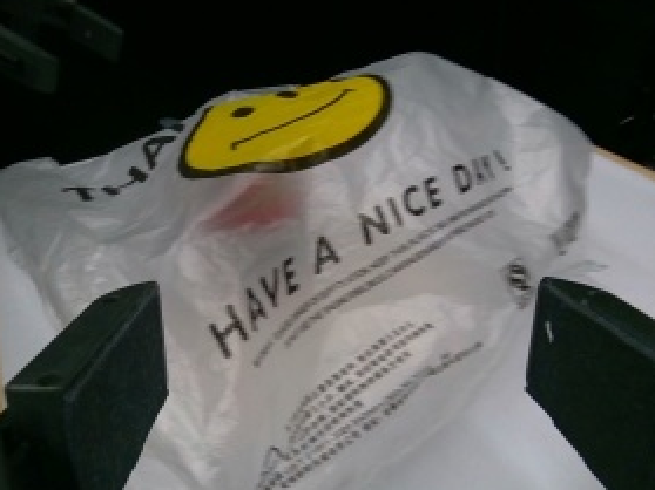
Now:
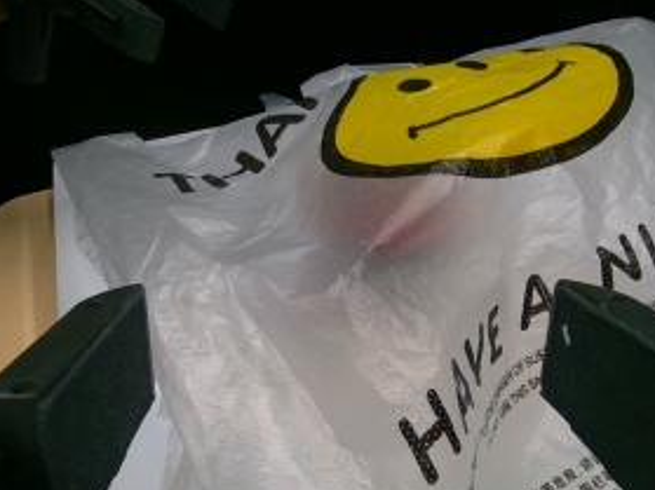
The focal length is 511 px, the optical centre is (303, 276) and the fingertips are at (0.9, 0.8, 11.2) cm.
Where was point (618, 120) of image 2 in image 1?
[376, 129]
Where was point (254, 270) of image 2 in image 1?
[126, 246]
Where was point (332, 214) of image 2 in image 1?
[178, 205]
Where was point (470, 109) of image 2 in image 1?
[273, 127]
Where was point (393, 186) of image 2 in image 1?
[216, 183]
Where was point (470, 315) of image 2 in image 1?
[267, 262]
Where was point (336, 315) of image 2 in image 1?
[172, 266]
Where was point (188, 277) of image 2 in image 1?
[81, 255]
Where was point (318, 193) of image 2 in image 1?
[173, 192]
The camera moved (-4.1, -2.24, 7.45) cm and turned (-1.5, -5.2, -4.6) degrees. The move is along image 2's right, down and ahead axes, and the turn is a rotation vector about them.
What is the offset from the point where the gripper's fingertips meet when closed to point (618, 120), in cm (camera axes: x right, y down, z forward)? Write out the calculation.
Match in image 1: (376, 129)
Lens distortion: small
Without the rotation = (376, 129) rotated by (1.5, 5.2, 4.6) degrees = (437, 120)
Shift in x = 437 - 618 = -181 px
Pixels from centre = 437 - 303 = 134 px
Depth = (focal length * move right - pixels from centre * move ahead) / shift = (511 * (-4.1) - 134 * 7.45) / (-181) = (-2095.1 - 998.3) / (-181) = -3093.4 / (-181) = 17.1 cm
Right of the camera ≈ 10.7 cm
Down from the camera ≈ -5.3 cm
From the fingertips = (right, down, depth) - fingertips = (10.7, -5.3, 17.1) - (0.9, 0.8, 11.2) = (9.8, -6.1, 5.9) cm
Between the fingers? no
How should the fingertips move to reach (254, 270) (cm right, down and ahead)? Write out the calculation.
Match in image 1: (126, 246)
Lens distortion: small
Without the rotation = (126, 246) rotated by (1.5, 5.2, 4.6) degrees = (180, 222)
Shift in x = 180 - 254 = -74 px
Pixels from centre = 180 - 303 = -123 px
Depth = (focal length * move right - pixels from centre * move ahead) / shift = (511 * (-4.1) - (-123) * 7.45) / (-74) = (-2095.1 - (-916.35)) / (-74) = -1178.75 / (-74) = 15.9 cm
Right of the camera = (x - centre x) * depth / focal length = (254 - 303) * 15.9 / 511 = -1.5 cm
Down from the camera = (y - centre y) * depth / focal length = (270 - 276) * 15.9 / 511 = -0.2 cm
From the fingertips = (right, down, depth) - fingertips = (-1.5, -0.2, 15.9) - (0.9, 0.8, 11.2) = (-2.4, -1.0, 4.7) cm
Between the fingers? no
